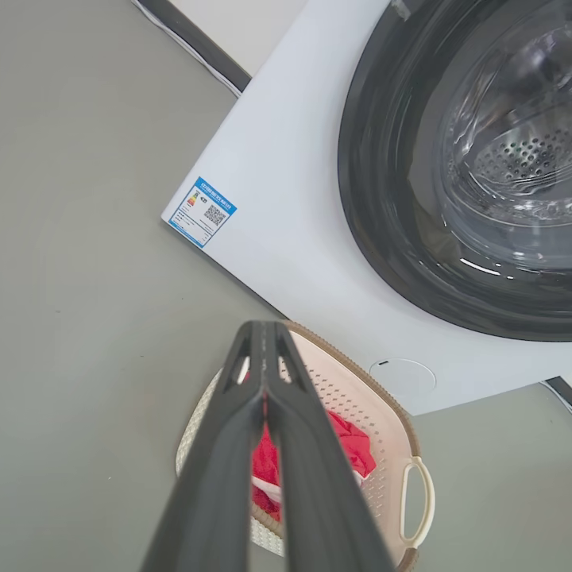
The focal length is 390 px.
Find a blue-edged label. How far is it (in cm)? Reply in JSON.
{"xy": [205, 209], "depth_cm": 54.9}
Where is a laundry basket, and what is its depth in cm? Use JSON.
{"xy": [353, 396], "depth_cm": 54.4}
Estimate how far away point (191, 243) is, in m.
0.601
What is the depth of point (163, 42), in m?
0.826
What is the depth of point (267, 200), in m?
0.508
